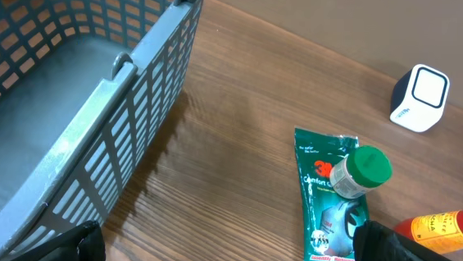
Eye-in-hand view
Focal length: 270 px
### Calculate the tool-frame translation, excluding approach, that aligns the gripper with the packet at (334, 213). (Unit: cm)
right 17.2 cm, then down 23.6 cm

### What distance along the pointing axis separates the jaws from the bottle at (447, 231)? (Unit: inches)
7.9 in

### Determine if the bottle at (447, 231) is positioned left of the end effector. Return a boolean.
false

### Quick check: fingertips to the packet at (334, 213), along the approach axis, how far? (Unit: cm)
27.9 cm

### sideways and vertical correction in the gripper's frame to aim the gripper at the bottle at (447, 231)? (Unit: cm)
right 29.5 cm, then down 19.9 cm

